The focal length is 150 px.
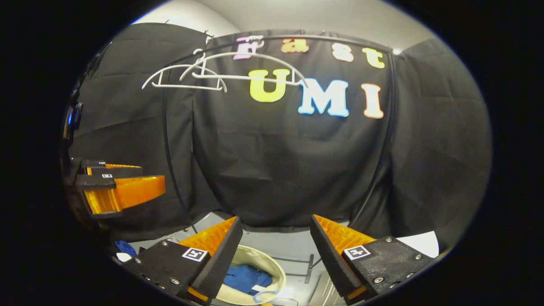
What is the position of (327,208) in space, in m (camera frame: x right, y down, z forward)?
(0.438, 0.496, 1.007)

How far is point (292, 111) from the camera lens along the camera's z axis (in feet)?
3.113

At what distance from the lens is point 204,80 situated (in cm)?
101.6

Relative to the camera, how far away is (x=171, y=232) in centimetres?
85.5

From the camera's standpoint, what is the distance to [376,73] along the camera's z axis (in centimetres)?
73.2

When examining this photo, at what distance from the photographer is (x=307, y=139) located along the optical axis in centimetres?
95.7

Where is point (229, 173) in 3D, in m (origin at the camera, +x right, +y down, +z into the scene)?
(-0.334, 0.181, 1.088)

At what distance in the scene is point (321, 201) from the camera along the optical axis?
1.005m

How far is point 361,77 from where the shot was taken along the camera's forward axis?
78.0 cm

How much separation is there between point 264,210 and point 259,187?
22.8cm

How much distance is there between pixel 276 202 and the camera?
1.061 metres

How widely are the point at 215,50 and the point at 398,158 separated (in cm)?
177.5

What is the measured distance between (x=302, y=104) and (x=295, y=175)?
57.1 centimetres

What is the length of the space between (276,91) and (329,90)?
14.55 inches

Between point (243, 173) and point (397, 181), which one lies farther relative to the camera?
point (243, 173)

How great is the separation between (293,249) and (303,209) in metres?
0.377

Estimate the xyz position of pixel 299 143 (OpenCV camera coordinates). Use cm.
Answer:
(18.8, -7.0, 97.1)

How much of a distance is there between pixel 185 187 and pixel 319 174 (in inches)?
42.49

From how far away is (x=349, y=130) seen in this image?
881 millimetres

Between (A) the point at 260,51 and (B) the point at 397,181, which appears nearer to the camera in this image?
(B) the point at 397,181
